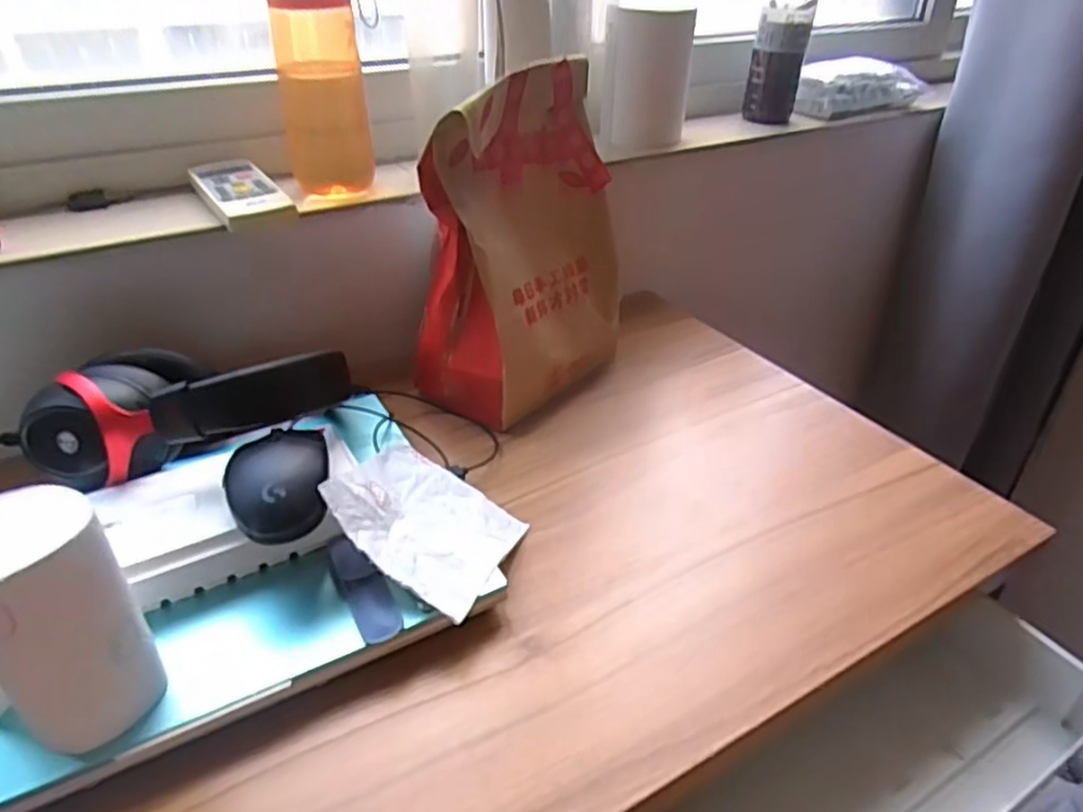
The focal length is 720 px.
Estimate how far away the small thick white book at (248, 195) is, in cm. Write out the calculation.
Edge pixels: (188, 169), (295, 211)
Real size ≈ 9.7 cm
Size in the image = √((295 - 188)² + (211 - 169)²) = 115 px
Distance from the camera = focal length × real size / size in the image = 720 × 9.7 / 115 = 60.7 cm
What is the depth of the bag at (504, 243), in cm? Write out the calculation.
Edge pixels: (518, 71), (513, 425)
Real size ≈ 30.8 cm
Size in the image = √((518 - 513)² + (425 - 71)²) = 354 px
Distance from the camera = focal length × real size / size in the image = 720 × 30.8 / 354 = 62.6 cm
